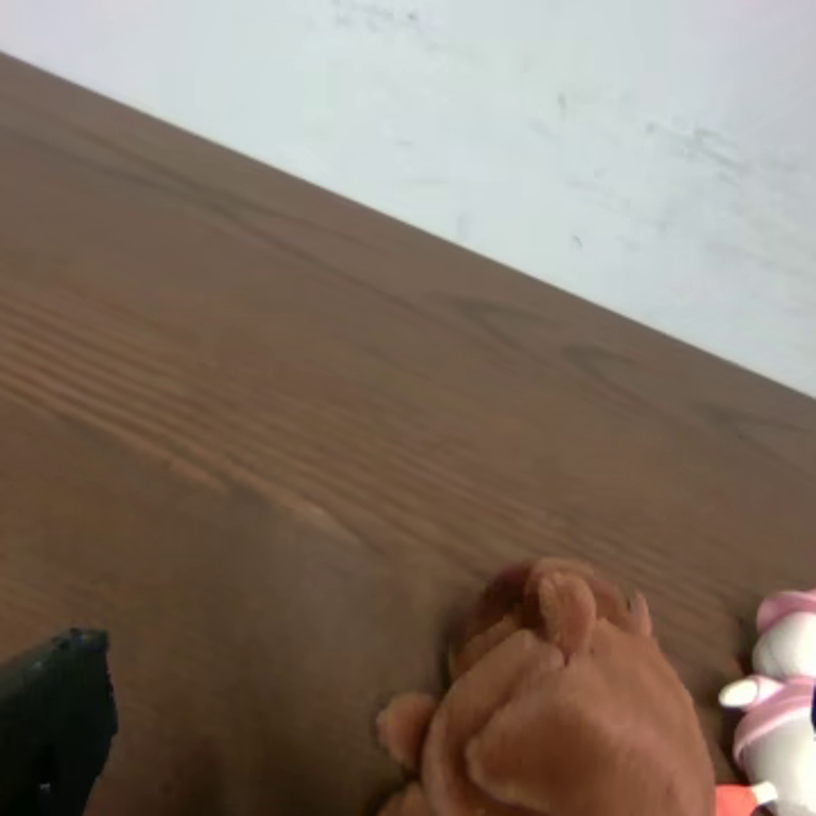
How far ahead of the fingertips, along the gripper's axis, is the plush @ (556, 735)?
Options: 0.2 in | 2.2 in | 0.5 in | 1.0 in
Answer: 2.2 in
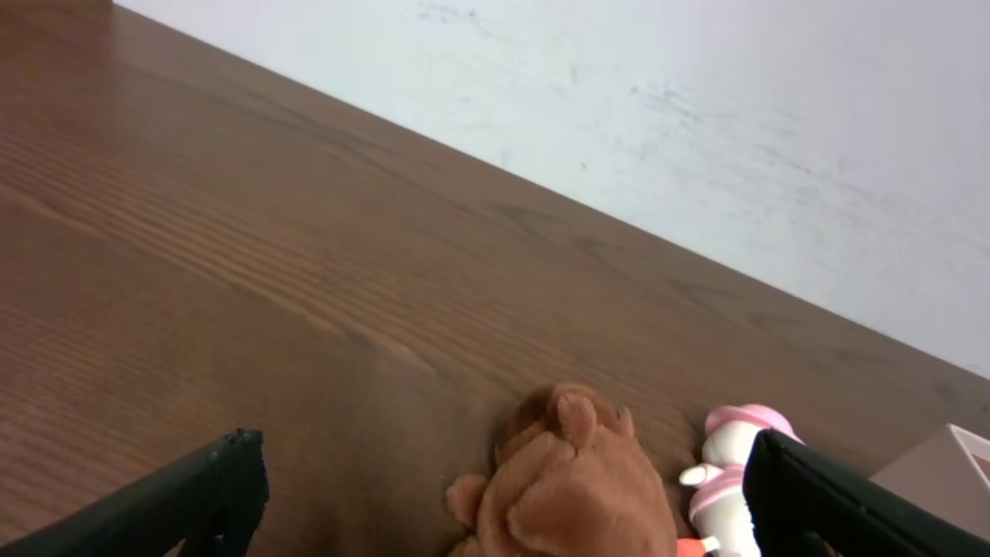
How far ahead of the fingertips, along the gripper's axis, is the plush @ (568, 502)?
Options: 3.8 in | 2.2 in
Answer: 2.2 in
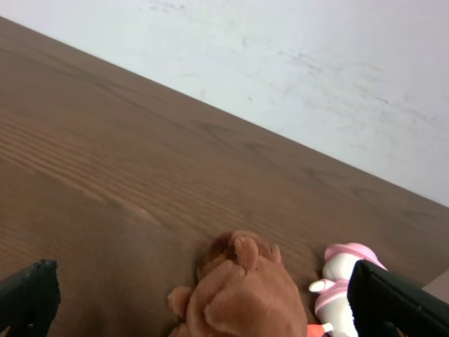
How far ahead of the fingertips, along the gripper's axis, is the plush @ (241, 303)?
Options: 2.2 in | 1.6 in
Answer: 2.2 in
